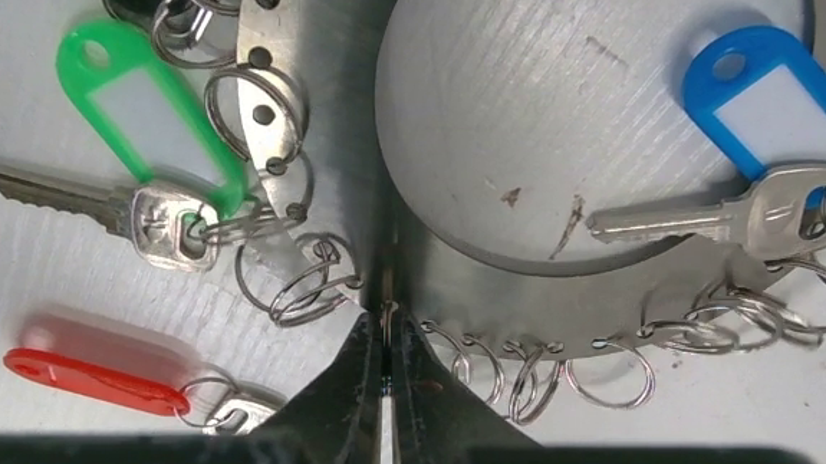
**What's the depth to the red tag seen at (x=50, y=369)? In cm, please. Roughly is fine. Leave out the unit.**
17

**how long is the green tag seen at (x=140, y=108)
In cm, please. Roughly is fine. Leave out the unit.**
5

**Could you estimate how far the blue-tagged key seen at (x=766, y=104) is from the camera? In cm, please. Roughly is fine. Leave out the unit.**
12

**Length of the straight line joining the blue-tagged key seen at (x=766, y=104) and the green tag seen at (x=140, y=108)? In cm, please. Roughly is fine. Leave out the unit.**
13

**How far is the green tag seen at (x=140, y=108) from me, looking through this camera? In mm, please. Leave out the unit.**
131

